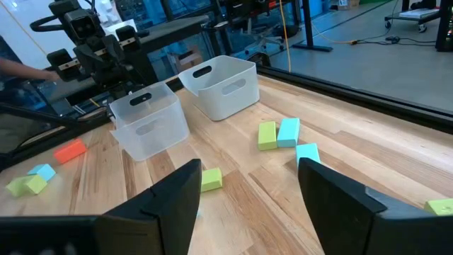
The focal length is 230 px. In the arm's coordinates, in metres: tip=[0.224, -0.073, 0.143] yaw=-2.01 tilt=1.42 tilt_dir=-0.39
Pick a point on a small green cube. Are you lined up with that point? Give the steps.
Small green cube: at (211, 176)
Where the gripper would land, going straight down: below the picture
Gap right in the picture ≈ -0.083 m
Gap up in the picture ≈ 0.173 m
Picture right, in the arm's axes = (cos(yaw), sin(yaw)) = (cos(-2.01), sin(-2.01)) = (-0.425, -0.905)
Picture up, in the arm's axes = (-sin(yaw), cos(yaw)) = (0.905, -0.425)
Move = gap right × picture right + gap up × picture up = -0.083 × (-0.425, -0.905) + 0.173 × (0.905, -0.425) = (0.192, 0.002) m
Goal = tip + move = (0.224, -0.073) + (0.192, 0.002) = (0.416, -0.071) m
Length of the move = √(0.192² + 0.002²) = 0.192 m
Lined up (within 0.02 m)? 0.192 ≥ 0.02, so no
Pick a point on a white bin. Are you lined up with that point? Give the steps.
White bin: at (151, 124)
Where the gripper would land, going straight down: below the picture
Gap right in the picture ≈ -0.191 m
Gap up in the picture ≈ 0.288 m
Picture right, in the arm's axes = (cos(yaw), sin(yaw)) = (cos(-2.01), sin(-2.01)) = (-0.425, -0.905)
Picture up, in the arm's axes = (-sin(yaw), cos(yaw)) = (0.905, -0.425)
Move = gap right × picture right + gap up × picture up = -0.191 × (-0.425, -0.905) + 0.288 × (0.905, -0.425) = (0.342, 0.050) m
Goal = tip + move = (0.224, -0.073) + (0.342, 0.050) = (0.566, -0.023) m
Length of the move = √(0.342² + 0.050²) = 0.346 m
Lined up (within 0.02 m)? 0.346 ≥ 0.02, so no
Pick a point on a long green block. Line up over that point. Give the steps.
Long green block: at (267, 128)
Where the gripper would land, going straight down: below the picture
Gap right in the picture ≈ 0.014 m
Gap up in the picture ≈ 0.260 m
Picture right, in the arm's axes = (cos(yaw), sin(yaw)) = (cos(-2.01), sin(-2.01)) = (-0.425, -0.905)
Picture up, in the arm's axes = (-sin(yaw), cos(yaw)) = (0.905, -0.425)
Move = gap right × picture right + gap up × picture up = 0.014 × (-0.425, -0.905) + 0.260 × (0.905, -0.425) = (0.229, -0.123) m
Goal = tip + move = (0.224, -0.073) + (0.229, -0.123) = (0.453, -0.196) m
Length of the move = √(0.229² + (-0.123)²) = 0.260 m
Lined up before the move (within 0.02 m)? 0.260 ≥ 0.02, so no
